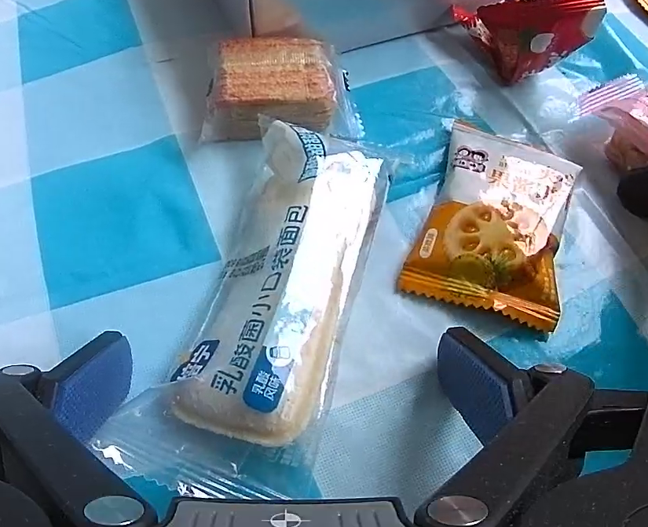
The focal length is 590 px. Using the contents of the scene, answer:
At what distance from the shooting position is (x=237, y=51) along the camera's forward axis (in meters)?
0.20

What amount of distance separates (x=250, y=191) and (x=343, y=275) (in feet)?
0.17

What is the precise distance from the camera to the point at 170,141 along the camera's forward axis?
0.20m

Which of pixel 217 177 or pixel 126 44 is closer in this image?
pixel 217 177

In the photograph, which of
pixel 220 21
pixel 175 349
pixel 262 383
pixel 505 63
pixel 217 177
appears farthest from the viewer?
pixel 220 21

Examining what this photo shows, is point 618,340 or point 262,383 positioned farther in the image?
point 618,340

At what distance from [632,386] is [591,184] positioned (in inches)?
3.10

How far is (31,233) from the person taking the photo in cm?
17.8

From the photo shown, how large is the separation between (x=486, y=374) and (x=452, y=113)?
0.13m

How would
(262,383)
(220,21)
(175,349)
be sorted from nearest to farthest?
(262,383), (175,349), (220,21)

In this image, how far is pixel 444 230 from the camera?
178 millimetres

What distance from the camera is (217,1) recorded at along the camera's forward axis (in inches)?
9.60

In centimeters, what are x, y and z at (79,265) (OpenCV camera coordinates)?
(-7.6, 0.2, 17.3)

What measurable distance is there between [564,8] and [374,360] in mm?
143

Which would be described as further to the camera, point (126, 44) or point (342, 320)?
point (126, 44)

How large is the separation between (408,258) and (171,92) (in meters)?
0.11

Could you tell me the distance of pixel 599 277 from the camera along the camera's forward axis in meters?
0.18

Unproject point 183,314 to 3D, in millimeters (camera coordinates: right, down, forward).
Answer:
(-41, 15, 167)

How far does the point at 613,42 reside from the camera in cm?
24.2

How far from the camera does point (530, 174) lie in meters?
0.19

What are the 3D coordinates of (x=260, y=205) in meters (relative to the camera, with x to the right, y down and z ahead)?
(-0.020, -0.018, 0.180)

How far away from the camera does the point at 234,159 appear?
199mm

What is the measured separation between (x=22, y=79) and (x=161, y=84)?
64mm
